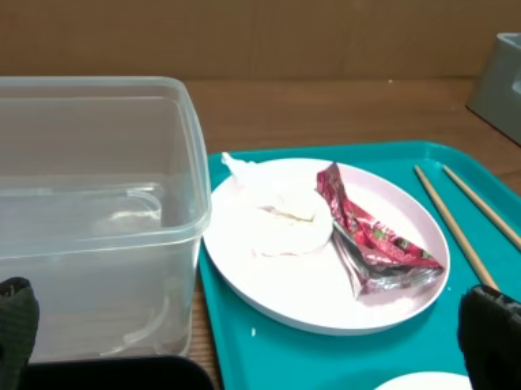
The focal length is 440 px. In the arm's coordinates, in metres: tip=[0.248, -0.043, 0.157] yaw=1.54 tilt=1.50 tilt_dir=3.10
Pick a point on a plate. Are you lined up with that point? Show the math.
Plate: pixel (295, 287)
Spot straight below the gripper: below the picture
Gap right in the picture ≈ 0.048 m
Gap up in the picture ≈ 0.150 m
Picture right, in the arm's axes = (cos(yaw), sin(yaw)) = (cos(1.54), sin(1.54)) = (0.031, 1.000)
Picture up, in the arm's axes = (-sin(yaw), cos(yaw)) = (-1.000, 0.031)
Move = gap right * picture right + gap up * picture up = 0.048 * (0.031, 1.000) + 0.150 * (-1.000, 0.031) = (-0.149, 0.053) m
New position = tip + move = (0.248, -0.043) + (-0.149, 0.053) = (0.099, 0.010) m
Length of the move = sqrt((-0.149)^2 + 0.053^2) = 0.158 m
Lined up (within 0.02 m)? 0.158 >= 0.02, so no
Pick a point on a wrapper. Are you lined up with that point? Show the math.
Wrapper: pixel (389, 265)
Spot straight below the gripper: below the picture
Gap right in the picture ≈ 0.110 m
Gap up in the picture ≈ 0.154 m
Picture right, in the arm's axes = (cos(yaw), sin(yaw)) = (cos(1.54), sin(1.54)) = (0.031, 1.000)
Picture up, in the arm's axes = (-sin(yaw), cos(yaw)) = (-1.000, 0.031)
Move = gap right * picture right + gap up * picture up = 0.110 * (0.031, 1.000) + 0.154 * (-1.000, 0.031) = (-0.151, 0.115) m
New position = tip + move = (0.248, -0.043) + (-0.151, 0.115) = (0.097, 0.072) m
Length of the move = sqrt((-0.151)^2 + 0.115^2) = 0.190 m
Lined up (within 0.02 m)? 0.190 >= 0.02, so no
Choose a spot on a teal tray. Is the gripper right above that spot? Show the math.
Teal tray: pixel (274, 356)
Spot straight below the gripper: below the picture
Gap right in the picture ≈ 0.032 m
Gap up in the picture ≈ 0.099 m
Picture right, in the arm's axes = (cos(yaw), sin(yaw)) = (cos(1.54), sin(1.54)) = (0.031, 1.000)
Picture up, in the arm's axes = (-sin(yaw), cos(yaw)) = (-1.000, 0.031)
Move = gap right * picture right + gap up * picture up = 0.032 * (0.031, 1.000) + 0.099 * (-1.000, 0.031) = (-0.098, 0.035) m
New position = tip + move = (0.248, -0.043) + (-0.098, 0.035) = (0.150, -0.008) m
Length of the move = sqrt((-0.098)^2 + 0.035^2) = 0.104 m
Lined up (within 0.02 m)? 0.104 >= 0.02, so no
